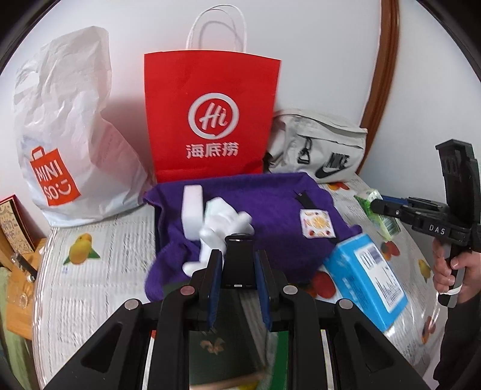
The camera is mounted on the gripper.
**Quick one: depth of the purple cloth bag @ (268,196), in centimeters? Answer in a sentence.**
Along the camera's viewing axis, the purple cloth bag @ (268,196) is 39 cm out.

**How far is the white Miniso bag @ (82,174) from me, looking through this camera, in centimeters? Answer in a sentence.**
Along the camera's viewing axis, the white Miniso bag @ (82,174) is 19 cm out.

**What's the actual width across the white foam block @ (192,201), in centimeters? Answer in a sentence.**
The estimated width of the white foam block @ (192,201) is 3 cm.

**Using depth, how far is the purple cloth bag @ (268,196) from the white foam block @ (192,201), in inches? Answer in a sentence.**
The Euclidean distance from the purple cloth bag @ (268,196) to the white foam block @ (192,201) measures 7 in.

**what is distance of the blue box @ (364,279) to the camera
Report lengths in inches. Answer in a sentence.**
Measured from the camera, the blue box @ (364,279) is 8 in away.

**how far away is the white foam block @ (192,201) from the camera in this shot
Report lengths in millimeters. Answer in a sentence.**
The estimated depth of the white foam block @ (192,201) from the camera is 273 mm.

